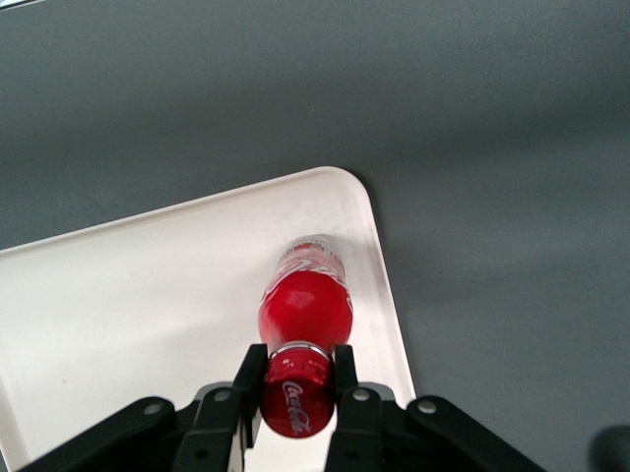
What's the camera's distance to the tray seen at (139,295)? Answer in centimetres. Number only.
32.5
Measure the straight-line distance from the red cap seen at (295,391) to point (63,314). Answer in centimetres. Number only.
29.6
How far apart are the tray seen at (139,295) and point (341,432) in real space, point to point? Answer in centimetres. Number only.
28.9
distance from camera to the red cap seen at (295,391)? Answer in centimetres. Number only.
12.9
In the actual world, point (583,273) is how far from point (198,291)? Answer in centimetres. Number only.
31.9
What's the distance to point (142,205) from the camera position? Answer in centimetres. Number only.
31.6
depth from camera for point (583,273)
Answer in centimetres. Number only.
30.7
